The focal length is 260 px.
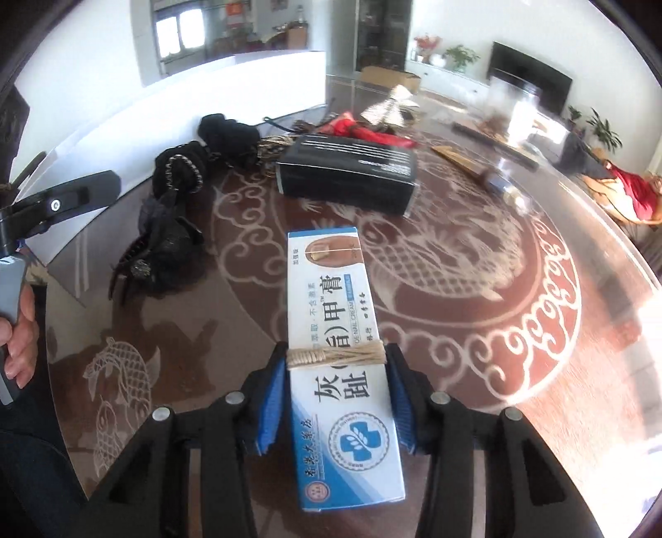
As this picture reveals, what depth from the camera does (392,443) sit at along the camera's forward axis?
0.248ft

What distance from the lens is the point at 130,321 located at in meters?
0.127

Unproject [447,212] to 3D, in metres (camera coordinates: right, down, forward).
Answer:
(0.091, -0.058, 0.187)

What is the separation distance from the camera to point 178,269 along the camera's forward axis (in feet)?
0.477

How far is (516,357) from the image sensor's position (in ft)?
0.395

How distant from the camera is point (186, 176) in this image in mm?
164

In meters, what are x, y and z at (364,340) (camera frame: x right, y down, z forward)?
(0.011, 0.021, 0.096)

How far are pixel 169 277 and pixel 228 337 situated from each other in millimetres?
61

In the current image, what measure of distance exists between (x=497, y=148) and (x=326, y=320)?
1.261 ft

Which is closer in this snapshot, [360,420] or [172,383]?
[360,420]

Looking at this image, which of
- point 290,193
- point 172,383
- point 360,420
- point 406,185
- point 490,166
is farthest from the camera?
point 490,166

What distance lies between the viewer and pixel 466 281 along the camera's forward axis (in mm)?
150

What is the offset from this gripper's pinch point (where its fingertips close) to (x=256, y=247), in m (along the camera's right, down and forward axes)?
(-0.053, -0.061, 0.031)

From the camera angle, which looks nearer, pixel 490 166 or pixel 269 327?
pixel 269 327

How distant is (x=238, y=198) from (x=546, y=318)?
0.255 metres

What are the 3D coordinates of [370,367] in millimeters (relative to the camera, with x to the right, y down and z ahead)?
(13, 31, 91)

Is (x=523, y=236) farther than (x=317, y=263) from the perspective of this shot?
Yes

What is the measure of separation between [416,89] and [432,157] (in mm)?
2813

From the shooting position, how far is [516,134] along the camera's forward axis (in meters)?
0.264

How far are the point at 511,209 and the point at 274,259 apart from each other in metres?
0.223

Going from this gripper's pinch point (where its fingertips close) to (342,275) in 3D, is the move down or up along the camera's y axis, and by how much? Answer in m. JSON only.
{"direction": "up", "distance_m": 0.041}

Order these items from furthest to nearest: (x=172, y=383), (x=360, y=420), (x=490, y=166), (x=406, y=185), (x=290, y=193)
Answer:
1. (x=490, y=166)
2. (x=290, y=193)
3. (x=406, y=185)
4. (x=172, y=383)
5. (x=360, y=420)

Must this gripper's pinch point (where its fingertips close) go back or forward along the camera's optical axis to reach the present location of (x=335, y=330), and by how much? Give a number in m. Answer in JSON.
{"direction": "back", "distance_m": 0.032}

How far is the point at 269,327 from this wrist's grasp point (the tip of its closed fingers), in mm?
38

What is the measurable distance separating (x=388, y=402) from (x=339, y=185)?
0.133 meters

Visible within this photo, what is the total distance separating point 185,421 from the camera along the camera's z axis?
0.061 m

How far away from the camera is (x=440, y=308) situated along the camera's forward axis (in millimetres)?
139
